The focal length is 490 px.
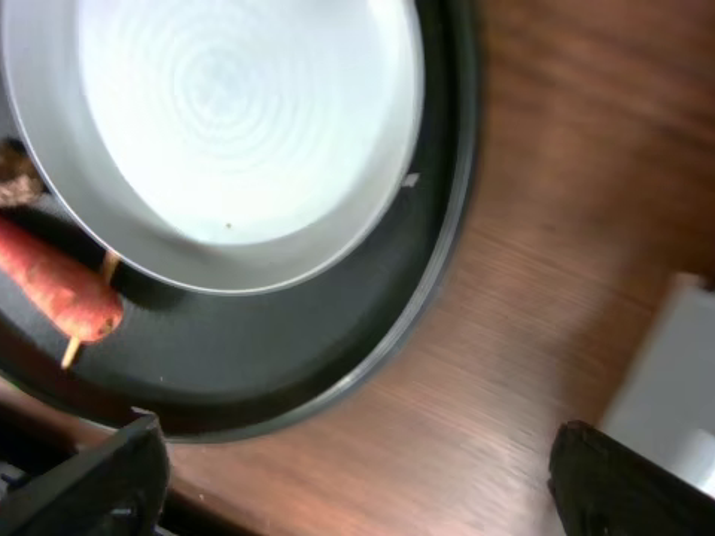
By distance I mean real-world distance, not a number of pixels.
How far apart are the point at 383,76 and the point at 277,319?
0.135 m

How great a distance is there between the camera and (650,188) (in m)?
0.202

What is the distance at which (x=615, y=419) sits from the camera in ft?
0.752

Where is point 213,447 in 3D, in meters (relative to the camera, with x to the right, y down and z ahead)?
(-0.092, 0.115, 0.308)

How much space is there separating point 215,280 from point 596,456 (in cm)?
20.8

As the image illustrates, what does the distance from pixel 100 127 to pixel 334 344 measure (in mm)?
164

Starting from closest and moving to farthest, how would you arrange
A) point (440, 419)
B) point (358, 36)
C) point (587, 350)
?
point (358, 36), point (587, 350), point (440, 419)

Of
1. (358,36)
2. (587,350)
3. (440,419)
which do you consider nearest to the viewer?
(358,36)

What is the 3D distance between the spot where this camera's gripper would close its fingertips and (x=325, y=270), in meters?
0.155

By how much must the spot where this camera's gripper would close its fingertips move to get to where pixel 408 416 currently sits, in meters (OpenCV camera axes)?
(0.028, 0.047, 0.171)

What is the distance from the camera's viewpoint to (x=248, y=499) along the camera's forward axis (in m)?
0.314

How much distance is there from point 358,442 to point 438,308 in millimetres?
98

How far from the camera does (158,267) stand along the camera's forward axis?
0.250 m

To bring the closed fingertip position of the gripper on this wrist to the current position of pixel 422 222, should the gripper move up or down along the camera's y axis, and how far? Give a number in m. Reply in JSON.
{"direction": "up", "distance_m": 0.056}

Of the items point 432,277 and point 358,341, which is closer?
point 432,277

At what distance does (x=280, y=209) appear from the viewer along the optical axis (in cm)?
24.3

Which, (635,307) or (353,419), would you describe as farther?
(353,419)

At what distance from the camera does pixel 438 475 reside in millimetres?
273

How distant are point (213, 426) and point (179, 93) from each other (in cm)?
18.4

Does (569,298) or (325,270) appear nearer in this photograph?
(569,298)

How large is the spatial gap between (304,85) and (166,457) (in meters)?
0.173

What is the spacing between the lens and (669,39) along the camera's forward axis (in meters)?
0.184

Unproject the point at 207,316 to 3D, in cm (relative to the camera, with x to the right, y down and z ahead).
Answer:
(-8.5, 2.7, 27.4)

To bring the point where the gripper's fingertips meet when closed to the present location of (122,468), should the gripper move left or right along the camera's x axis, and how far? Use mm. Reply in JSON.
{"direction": "left", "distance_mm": 38}

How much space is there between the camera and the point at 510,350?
9.43 inches

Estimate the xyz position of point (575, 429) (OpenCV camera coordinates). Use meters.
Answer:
(0.039, 0.029, 0.086)

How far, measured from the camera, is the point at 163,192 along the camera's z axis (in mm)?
255
